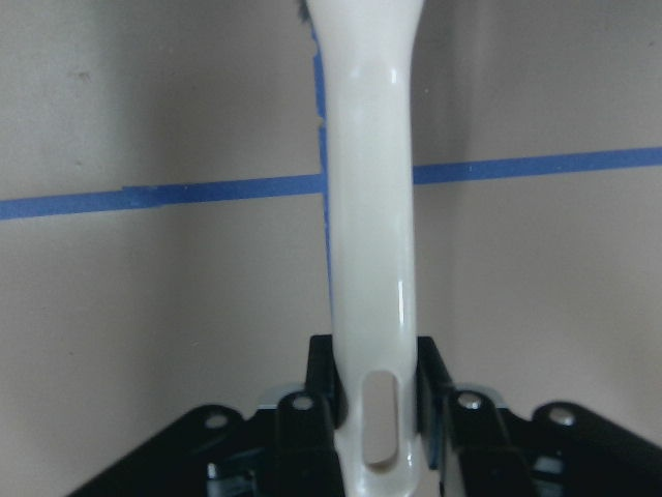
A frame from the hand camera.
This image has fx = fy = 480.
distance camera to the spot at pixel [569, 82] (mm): 232
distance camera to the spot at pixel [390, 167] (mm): 133
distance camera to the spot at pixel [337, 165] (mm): 134
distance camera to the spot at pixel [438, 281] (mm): 270
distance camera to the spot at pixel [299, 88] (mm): 223
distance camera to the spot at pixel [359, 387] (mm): 134
